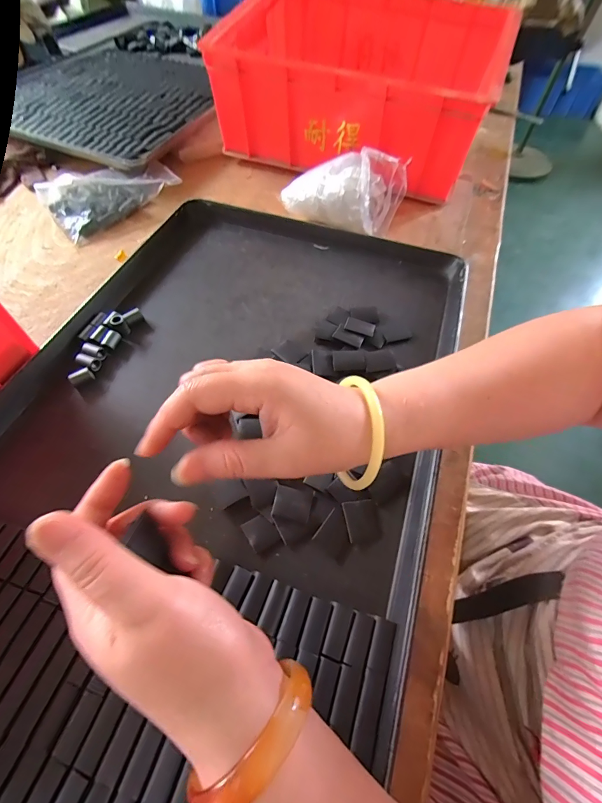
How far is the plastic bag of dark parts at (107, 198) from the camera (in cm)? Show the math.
Edge pixels: (56, 223), (163, 165)
Real size ~ 17.9 cm
Apparent size = sqrt((163 - 56)**2 + (223 - 165)**2) = 122 px
Focal length ~ 360 px
Distance = focal length * real size / apparent size = 360 * 17.9 / 122 = 52.8 cm
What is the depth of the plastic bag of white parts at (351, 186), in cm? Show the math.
Edge pixels: (280, 193), (406, 193)
Real size ~ 16.5 cm
Apparent size = 406 - 280 = 126 px
Distance = focal length * real size / apparent size = 360 * 16.5 / 126 = 47.1 cm
